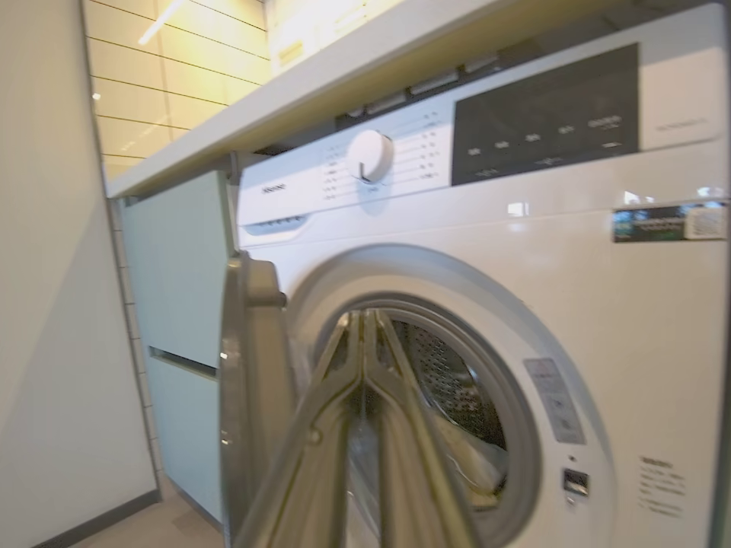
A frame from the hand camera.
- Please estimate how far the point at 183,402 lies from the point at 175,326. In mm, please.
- Approximately 213 mm.
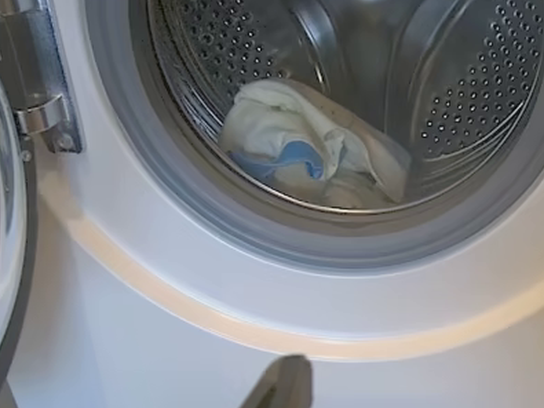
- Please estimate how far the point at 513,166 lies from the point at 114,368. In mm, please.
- Approximately 373 mm.
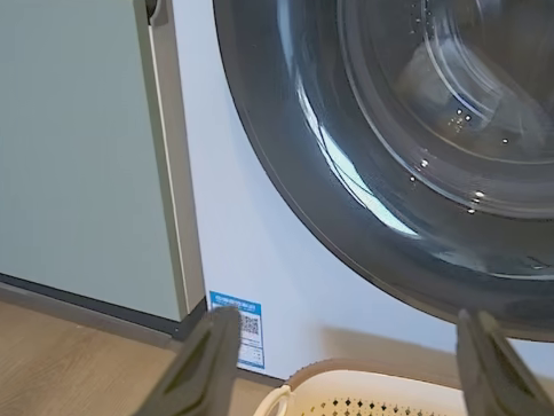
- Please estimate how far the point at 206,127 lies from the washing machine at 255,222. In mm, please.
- Approximately 107 mm.
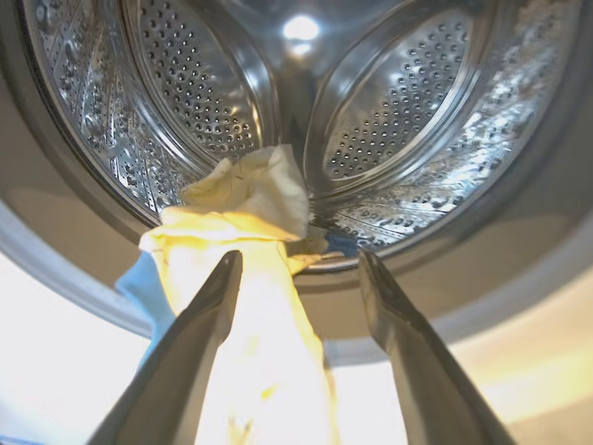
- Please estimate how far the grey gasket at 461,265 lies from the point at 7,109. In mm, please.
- Approximately 254 mm.
